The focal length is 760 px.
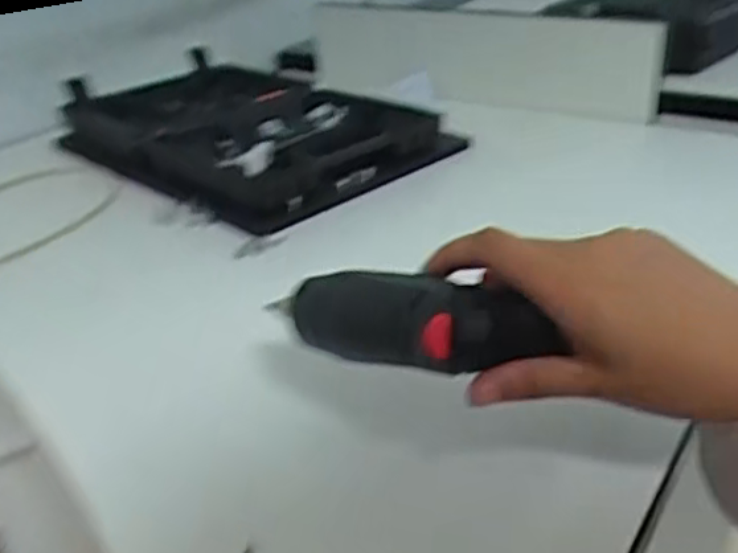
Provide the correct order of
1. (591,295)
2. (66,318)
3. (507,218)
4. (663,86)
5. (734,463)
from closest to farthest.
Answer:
(591,295) < (734,463) < (66,318) < (663,86) < (507,218)

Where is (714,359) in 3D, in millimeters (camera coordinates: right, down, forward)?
(130, 31, 287)

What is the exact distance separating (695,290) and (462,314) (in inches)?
3.53

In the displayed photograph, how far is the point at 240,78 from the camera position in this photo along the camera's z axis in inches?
35.67

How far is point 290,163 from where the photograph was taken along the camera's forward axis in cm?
59.0

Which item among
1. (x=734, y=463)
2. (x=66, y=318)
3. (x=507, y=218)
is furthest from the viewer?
(x=507, y=218)

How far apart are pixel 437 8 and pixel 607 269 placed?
57.4cm

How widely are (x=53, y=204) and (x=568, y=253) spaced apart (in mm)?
565

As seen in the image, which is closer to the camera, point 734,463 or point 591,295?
point 591,295

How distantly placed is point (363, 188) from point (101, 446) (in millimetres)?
287

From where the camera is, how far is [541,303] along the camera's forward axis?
30.0cm

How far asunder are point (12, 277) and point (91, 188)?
0.515ft

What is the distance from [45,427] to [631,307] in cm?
46.6

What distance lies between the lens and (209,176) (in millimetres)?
588

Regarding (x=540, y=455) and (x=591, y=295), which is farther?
(x=540, y=455)

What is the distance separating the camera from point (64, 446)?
0.58 m

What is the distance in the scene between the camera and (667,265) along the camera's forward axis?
300mm

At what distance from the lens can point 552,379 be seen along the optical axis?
30.1cm

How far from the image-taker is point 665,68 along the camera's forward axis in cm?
79.1

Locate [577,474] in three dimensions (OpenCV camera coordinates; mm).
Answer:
(92, 87, 335)

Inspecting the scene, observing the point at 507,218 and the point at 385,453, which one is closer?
the point at 385,453

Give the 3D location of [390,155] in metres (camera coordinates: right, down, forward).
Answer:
(0.018, -0.101, 0.634)

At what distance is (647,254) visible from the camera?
0.30 m
